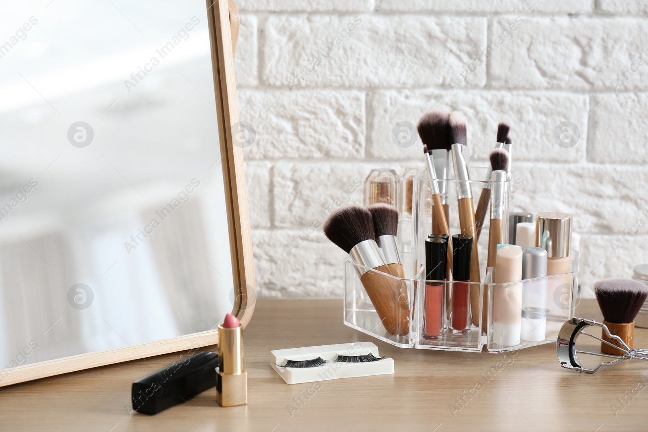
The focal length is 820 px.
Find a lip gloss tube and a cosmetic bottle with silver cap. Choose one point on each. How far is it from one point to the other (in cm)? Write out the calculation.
Lip gloss tube: pixel (434, 287), depth ≈ 75.5 cm
Cosmetic bottle with silver cap: pixel (556, 260), depth ≈ 79.8 cm
Offset across the image ≈ 12.6 cm
Depth offset = 79.8 − 75.5 = 4.3 cm
Total distance = √(offset across the image² + depth offset²) = √(12.6² + 4.3²) = 13.3 cm
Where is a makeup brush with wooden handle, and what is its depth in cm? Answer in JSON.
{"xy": [466, 201], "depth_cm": 77.5}
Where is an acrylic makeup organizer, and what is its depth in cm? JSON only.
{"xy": [417, 286], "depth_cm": 75.7}
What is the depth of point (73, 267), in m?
0.745
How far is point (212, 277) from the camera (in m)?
0.818
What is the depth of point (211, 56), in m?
0.834
